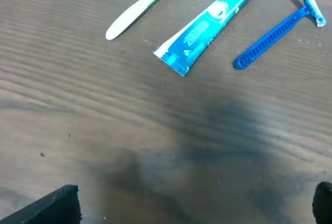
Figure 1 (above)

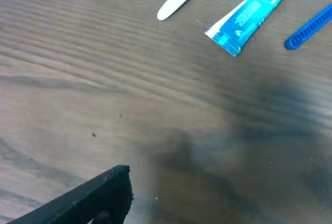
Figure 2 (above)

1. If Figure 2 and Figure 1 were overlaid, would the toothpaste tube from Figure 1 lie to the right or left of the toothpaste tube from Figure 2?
left
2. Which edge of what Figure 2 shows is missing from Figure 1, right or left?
left
